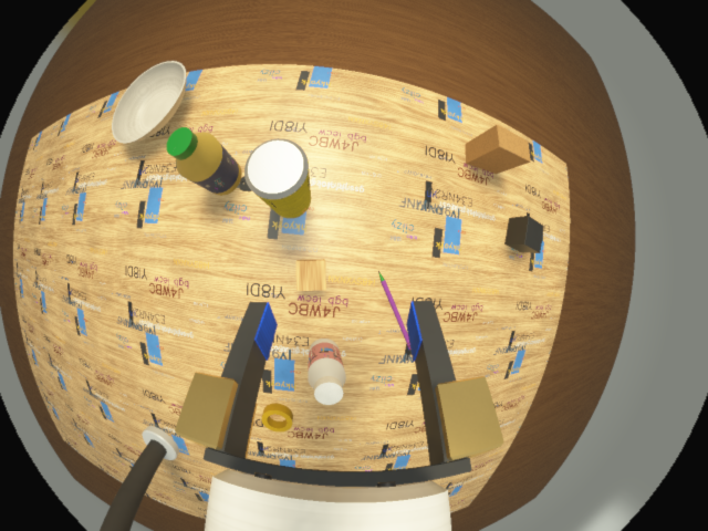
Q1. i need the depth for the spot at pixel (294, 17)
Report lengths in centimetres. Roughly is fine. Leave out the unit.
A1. 79

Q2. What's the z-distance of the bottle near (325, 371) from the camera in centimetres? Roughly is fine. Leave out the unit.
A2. 23

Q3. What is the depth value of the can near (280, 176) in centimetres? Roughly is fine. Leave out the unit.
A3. 17

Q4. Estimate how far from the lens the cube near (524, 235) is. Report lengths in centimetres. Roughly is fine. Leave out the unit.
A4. 31

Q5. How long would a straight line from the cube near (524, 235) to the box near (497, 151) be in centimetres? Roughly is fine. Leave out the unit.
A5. 14

